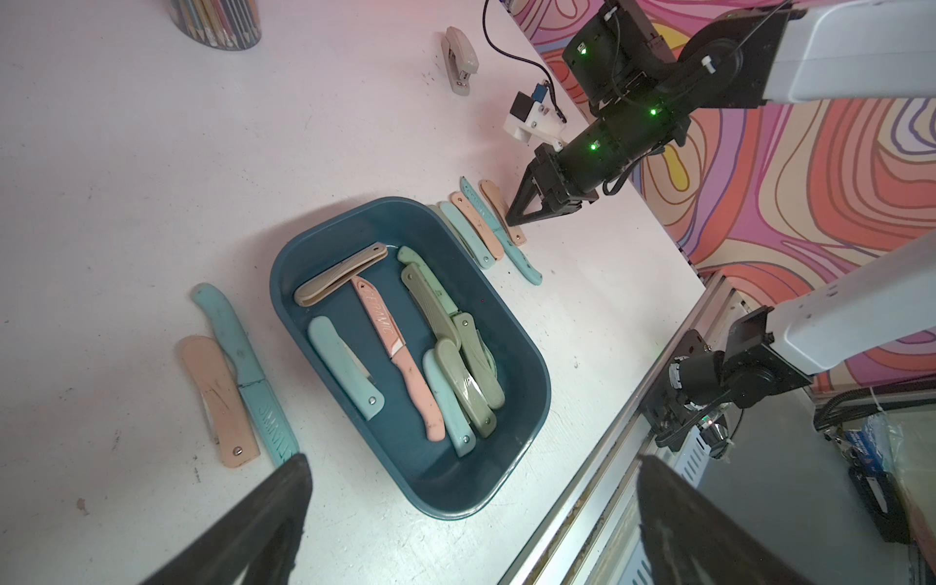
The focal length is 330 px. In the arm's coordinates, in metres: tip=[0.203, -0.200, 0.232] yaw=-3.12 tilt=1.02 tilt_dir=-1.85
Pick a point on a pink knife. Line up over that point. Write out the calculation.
Pink knife: pixel (406, 368)
Where the gripper would land: (355, 470)
Offset right in the image: about 0.030 m
Offset up in the image: about 0.078 m
Image right, in the arm's axes = (cos(yaw), sin(yaw)) = (cos(-3.12), sin(-3.12)) = (-1.000, -0.022)
Image up, in the arm's axes = (-sin(yaw), cos(yaw)) = (0.022, -1.000)
Move = offset right * image right + offset up * image up = 0.030 * (-1.000, -0.022) + 0.078 * (0.022, -1.000) = (-0.028, -0.079) m
Target = tip + move = (0.203, -0.200) + (-0.028, -0.079) = (0.175, -0.279) m
Distance to move = sqrt((-0.028)^2 + (-0.079)^2) = 0.084 m
Lined up already (within 0.02 m)? 0.084 >= 0.02, so no
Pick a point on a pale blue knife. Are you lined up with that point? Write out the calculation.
Pale blue knife: pixel (344, 366)
Where the gripper would land: (355, 470)
Offset right in the image: about -0.023 m
Offset up in the image: about 0.074 m
Image right, in the arm's axes = (cos(yaw), sin(yaw)) = (cos(-3.12), sin(-3.12)) = (-1.000, -0.022)
Image up, in the arm's axes = (-sin(yaw), cos(yaw)) = (0.022, -1.000)
Move = offset right * image right + offset up * image up = -0.023 * (-1.000, -0.022) + 0.074 * (0.022, -1.000) = (0.025, -0.073) m
Target = tip + move = (0.203, -0.200) + (0.025, -0.073) = (0.228, -0.273) m
Distance to move = sqrt(0.025^2 + (-0.073)^2) = 0.077 m
Lined up (within 0.02 m)? 0.077 >= 0.02, so no
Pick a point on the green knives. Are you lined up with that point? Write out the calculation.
Green knives: pixel (456, 354)
Where the gripper would land: (355, 470)
Offset right in the image: about 0.075 m
Offset up in the image: about 0.094 m
Image right, in the arm's axes = (cos(yaw), sin(yaw)) = (cos(-3.12), sin(-3.12)) = (-1.000, -0.022)
Image up, in the arm's axes = (-sin(yaw), cos(yaw)) = (0.022, -1.000)
Move = offset right * image right + offset up * image up = 0.075 * (-1.000, -0.022) + 0.094 * (0.022, -1.000) = (-0.073, -0.096) m
Target = tip + move = (0.203, -0.200) + (-0.073, -0.096) = (0.130, -0.296) m
Distance to move = sqrt((-0.073)^2 + (-0.096)^2) = 0.121 m
Lined up (within 0.02 m)? 0.121 >= 0.02, so no
